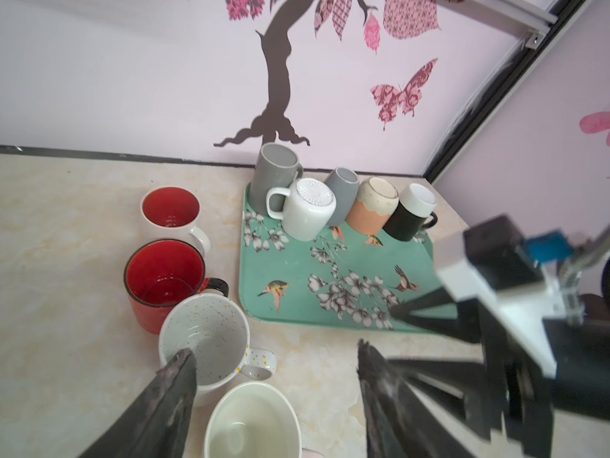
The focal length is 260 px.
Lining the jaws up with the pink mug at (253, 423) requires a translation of 23 millimeters left and 232 millimeters down.
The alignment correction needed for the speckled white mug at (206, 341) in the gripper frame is 89 millimeters left and 196 millimeters down.
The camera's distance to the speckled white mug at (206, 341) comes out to 336 millimeters.
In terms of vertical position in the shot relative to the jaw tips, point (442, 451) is further down.
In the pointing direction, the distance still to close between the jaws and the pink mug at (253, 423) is 97 millimeters.
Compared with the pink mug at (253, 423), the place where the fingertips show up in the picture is higher.
